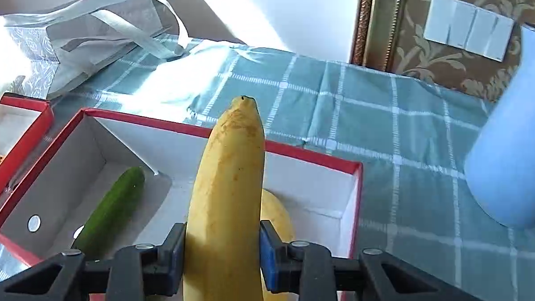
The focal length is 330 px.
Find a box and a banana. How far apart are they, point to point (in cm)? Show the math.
Box: at (317, 187), depth ≈ 31.8 cm
Banana: at (220, 274), depth ≈ 11.4 cm
Difference in the image plane ≈ 9.5 cm
Depth difference = 31.8 - 11.4 = 20.4 cm
Total distance = √(difference in the image plane² + depth difference²) = √(9.5² + 20.4²) = 22.5 cm
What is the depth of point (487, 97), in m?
0.515
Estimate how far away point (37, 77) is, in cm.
49.6
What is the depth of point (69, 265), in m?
0.079
